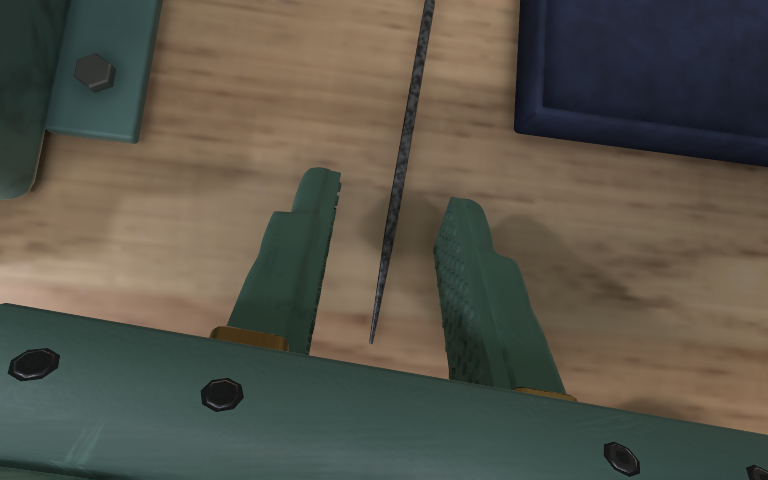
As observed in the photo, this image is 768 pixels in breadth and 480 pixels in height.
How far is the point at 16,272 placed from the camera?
0.519 feet

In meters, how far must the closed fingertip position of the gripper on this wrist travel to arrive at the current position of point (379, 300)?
0.034

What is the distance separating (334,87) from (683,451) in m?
0.153

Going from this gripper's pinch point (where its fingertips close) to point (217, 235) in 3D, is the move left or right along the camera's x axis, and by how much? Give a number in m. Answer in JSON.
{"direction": "left", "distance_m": 0.058}

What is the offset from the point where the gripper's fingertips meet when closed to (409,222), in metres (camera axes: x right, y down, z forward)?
(0.007, 0.002, 0.024)

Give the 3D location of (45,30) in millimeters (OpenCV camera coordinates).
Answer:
(-105, -65, 154)

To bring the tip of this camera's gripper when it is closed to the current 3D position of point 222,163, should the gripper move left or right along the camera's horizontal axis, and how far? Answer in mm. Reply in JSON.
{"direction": "left", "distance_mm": 57}

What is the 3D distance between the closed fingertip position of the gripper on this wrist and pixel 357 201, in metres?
0.026

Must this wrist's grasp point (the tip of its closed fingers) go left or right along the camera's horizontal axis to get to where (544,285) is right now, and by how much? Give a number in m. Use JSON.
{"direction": "right", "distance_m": 0.056}

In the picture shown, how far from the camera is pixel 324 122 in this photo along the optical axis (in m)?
0.178

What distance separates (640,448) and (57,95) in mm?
186

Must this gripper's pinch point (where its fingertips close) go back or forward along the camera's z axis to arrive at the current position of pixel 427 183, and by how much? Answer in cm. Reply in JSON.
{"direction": "forward", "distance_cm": 2.7}

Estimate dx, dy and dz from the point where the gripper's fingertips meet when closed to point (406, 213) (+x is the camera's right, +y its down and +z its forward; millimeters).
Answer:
(6, -1, 24)

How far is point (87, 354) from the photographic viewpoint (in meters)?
0.058

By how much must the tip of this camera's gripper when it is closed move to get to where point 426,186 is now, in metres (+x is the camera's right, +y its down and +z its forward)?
(0.014, -0.011, 0.027)

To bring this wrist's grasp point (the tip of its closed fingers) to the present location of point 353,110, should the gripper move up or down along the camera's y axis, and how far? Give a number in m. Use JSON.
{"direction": "up", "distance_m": 0.038}

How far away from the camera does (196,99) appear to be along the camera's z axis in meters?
0.173

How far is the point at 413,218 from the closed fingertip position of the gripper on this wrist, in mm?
26

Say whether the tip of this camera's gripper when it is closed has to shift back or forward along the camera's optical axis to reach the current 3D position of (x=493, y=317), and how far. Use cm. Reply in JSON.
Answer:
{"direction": "back", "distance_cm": 4.9}

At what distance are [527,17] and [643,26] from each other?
51 millimetres
